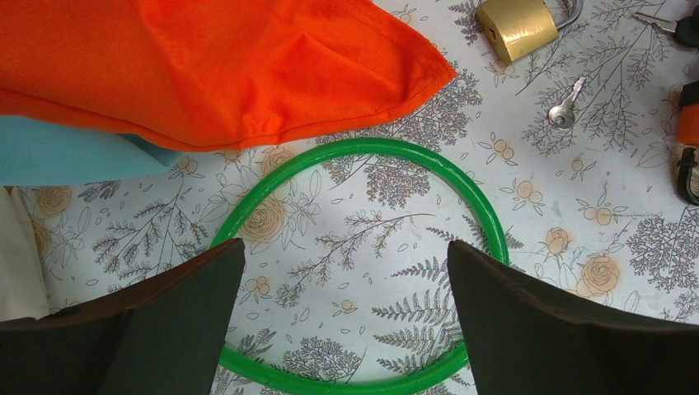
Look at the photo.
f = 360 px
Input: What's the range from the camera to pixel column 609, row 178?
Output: Depth: 10.2 in.
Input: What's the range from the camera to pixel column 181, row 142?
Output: Depth: 7.0 in.
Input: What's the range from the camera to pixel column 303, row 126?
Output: Depth: 10.2 in.
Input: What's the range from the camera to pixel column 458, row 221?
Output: Depth: 10.2 in.
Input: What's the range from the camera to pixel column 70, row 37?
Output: Depth: 4.6 in.
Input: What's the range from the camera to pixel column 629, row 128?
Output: Depth: 10.2 in.
